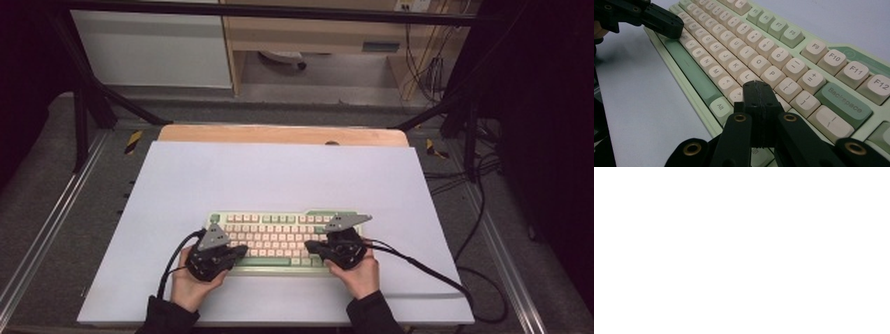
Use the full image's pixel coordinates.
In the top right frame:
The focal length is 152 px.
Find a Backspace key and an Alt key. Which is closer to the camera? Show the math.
Backspace key: at (846, 101), depth ~ 11.2 cm
Alt key: at (720, 105), depth ~ 13.5 cm
Depths: 11.2 < 13.5
Closer: Backspace key
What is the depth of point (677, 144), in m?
0.152
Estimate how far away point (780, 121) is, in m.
0.064
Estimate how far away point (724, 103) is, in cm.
13.6
